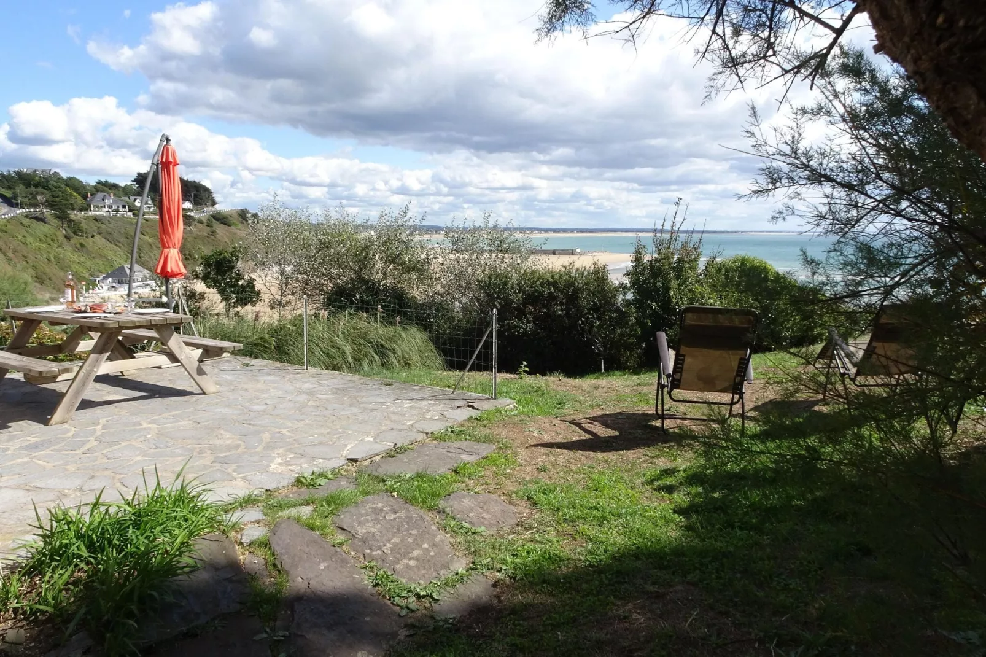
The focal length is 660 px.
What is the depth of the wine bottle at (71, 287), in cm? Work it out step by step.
Edge pixels: (69, 271), (71, 308)
Real span ~ 35.2 cm
Apparent span = sqrt((71 - 69)**2 + (308 - 271)**2) = 37 px
Distance from the camera = focal length * real span / apparent span = 660 * 35.2 / 37 = 627.9 cm
